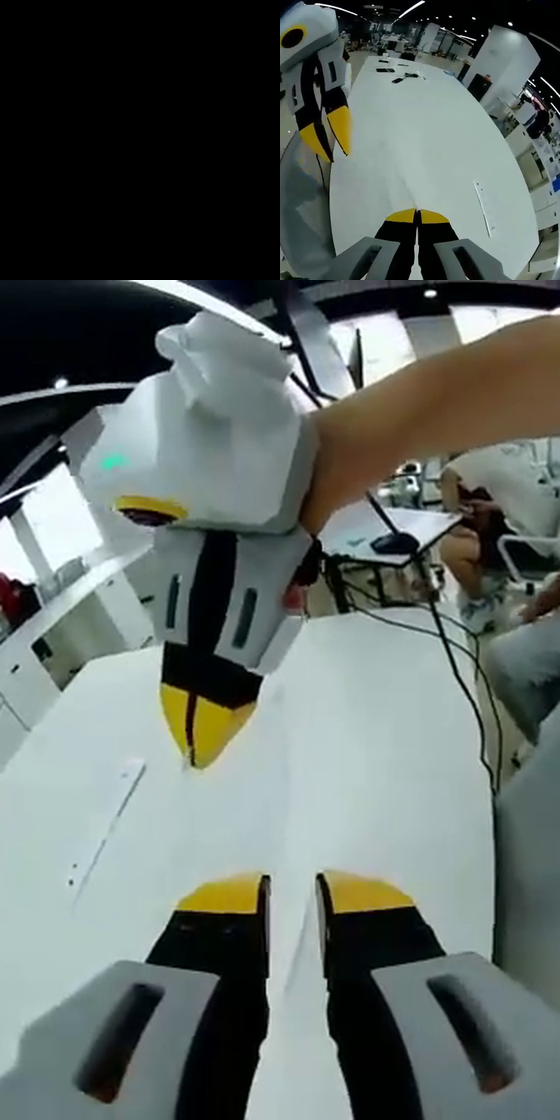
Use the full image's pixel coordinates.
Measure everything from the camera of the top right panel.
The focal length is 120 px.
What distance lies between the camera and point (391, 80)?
85.3 cm

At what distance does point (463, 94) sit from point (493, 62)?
79.87 inches

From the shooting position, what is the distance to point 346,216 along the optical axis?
265 mm

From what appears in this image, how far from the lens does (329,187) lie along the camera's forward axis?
0.300 m

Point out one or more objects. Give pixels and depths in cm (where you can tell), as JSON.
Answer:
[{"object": "narrow pale strip", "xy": [483, 207], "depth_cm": 43.2}, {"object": "clear plastic zip bag", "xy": [398, 175]}, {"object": "white table", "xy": [422, 128], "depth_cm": 60.3}]

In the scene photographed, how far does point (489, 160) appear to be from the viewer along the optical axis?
2.100 feet

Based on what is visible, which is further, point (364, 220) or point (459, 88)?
point (459, 88)

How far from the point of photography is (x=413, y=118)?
63.0cm

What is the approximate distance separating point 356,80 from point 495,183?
110.0cm

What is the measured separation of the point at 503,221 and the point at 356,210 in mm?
657

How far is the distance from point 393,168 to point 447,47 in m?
6.779

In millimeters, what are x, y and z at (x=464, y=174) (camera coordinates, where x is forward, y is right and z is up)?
(511, 201, -152)

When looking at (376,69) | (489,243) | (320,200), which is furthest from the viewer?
(376,69)

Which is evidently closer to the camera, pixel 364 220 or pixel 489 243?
pixel 364 220

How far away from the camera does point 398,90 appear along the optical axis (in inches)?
30.60

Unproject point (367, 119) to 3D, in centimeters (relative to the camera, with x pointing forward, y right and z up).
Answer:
(52.8, -23.9, 9.9)

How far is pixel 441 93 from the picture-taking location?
0.960m

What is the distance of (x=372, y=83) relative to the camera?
2.453ft
